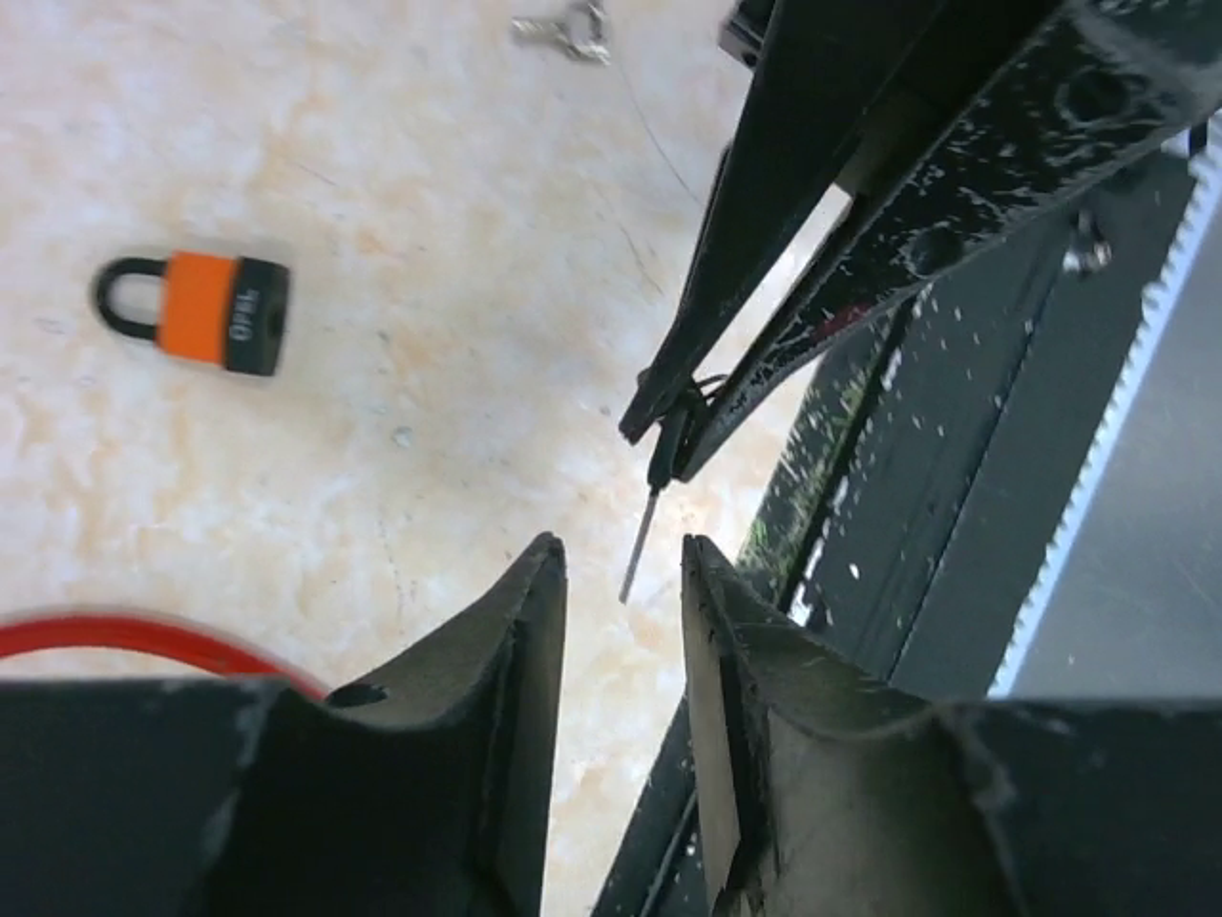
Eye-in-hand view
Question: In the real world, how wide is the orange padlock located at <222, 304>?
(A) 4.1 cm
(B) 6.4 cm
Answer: (A)

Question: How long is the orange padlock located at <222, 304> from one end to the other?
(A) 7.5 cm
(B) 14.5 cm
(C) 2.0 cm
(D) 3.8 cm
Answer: (A)

